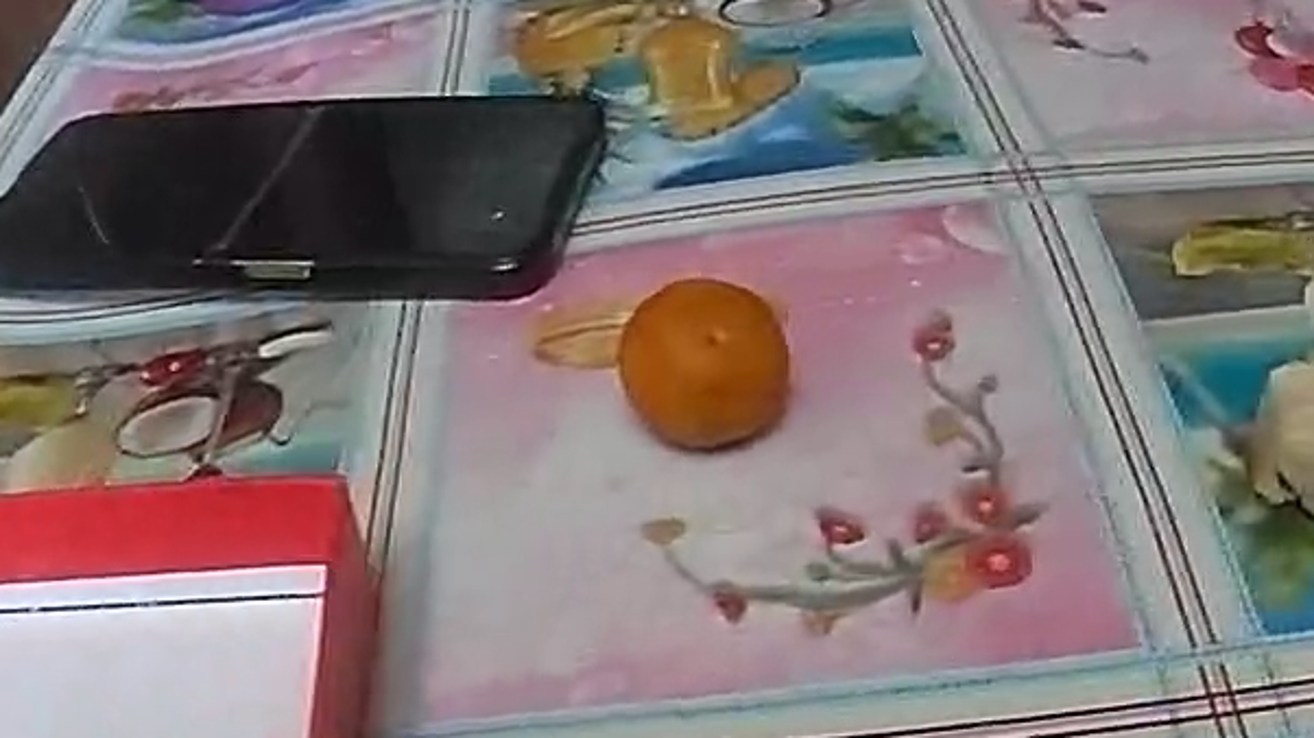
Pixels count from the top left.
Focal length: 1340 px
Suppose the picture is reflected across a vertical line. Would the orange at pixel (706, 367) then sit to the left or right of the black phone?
left
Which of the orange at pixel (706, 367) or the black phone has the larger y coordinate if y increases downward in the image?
the orange
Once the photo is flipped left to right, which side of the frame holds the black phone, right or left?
right
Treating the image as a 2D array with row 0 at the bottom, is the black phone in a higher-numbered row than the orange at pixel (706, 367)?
yes
